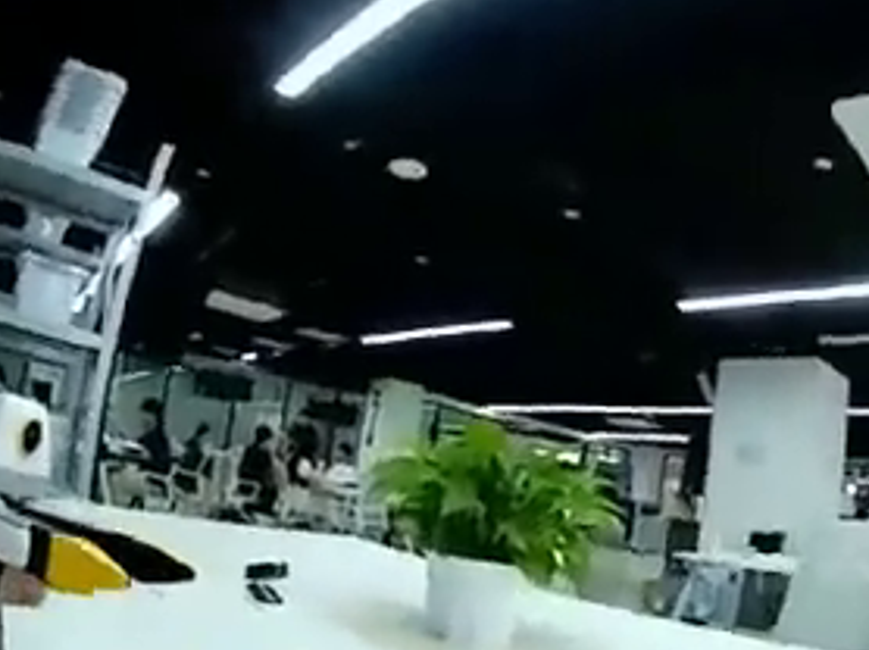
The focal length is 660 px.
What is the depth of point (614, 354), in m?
5.599
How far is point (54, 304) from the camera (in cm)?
195.7
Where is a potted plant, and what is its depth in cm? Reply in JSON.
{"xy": [498, 514], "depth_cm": 89.1}
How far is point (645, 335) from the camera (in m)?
5.393
